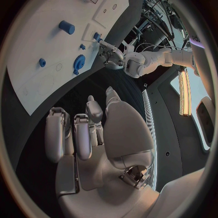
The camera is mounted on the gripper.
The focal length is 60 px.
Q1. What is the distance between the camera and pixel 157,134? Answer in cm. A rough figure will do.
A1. Around 120 centimeters.

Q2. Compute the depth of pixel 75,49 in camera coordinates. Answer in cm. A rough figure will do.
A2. Around 16 centimeters.

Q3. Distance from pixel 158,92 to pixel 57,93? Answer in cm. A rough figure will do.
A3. Looks like 268 centimeters.

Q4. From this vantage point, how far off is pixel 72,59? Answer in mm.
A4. It's roughly 180 millimeters from the lens.

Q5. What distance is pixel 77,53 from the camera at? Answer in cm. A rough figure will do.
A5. Estimated at 19 centimeters.

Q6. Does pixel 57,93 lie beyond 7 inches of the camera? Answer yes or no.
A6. yes

